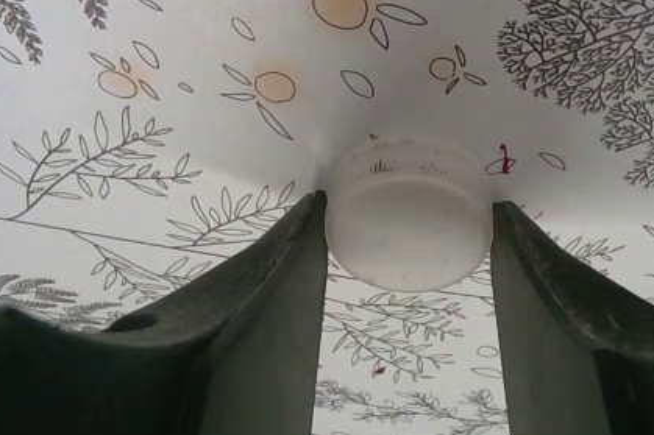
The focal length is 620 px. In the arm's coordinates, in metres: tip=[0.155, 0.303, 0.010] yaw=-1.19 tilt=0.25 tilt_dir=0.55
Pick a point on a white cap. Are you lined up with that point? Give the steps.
White cap: pixel (406, 231)
Where the gripper would land: (411, 210)
Offset right in the image ≈ -0.001 m
Offset up in the image ≈ 0.004 m
Image right, in the arm's axes = (cos(yaw), sin(yaw)) = (cos(-1.19), sin(-1.19)) = (0.372, -0.928)
Image up, in the arm's axes = (-sin(yaw), cos(yaw)) = (0.928, 0.372)
Move = offset right * image right + offset up * image up = -0.001 * (0.372, -0.928) + 0.004 * (0.928, 0.372) = (0.003, 0.002) m
Goal = tip + move = (0.155, 0.303) + (0.003, 0.002) = (0.158, 0.305) m
Distance to move = sqrt(0.003^2 + 0.002^2) = 0.004 m
Lined up (within 0.02 m)? 0.004 < 0.02, so yes
